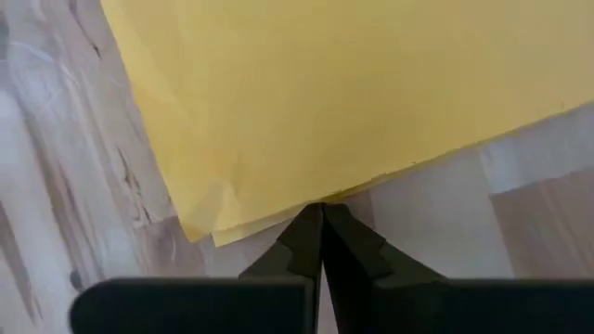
Give me the direct distance from the spot at pixel x=239, y=158 to the spot at pixel x=116, y=98. Give it in cm.
Answer:
5.6
Of the spot at pixel x=452, y=44 and the spot at pixel x=116, y=98, which lies nearer to the camera?
Answer:
spot at pixel x=452, y=44
Which object, the spot at pixel x=344, y=72 or the spot at pixel x=67, y=301, has more distance to the camera?
Answer:
spot at pixel x=67, y=301
Tell me the distance between the camera and the spot at pixel x=349, y=145. Give it in cm.
Answer:
9.7
From where this photo was taken, how far away is the spot at pixel x=105, y=99? Give it in cm.
Answer:
11.6
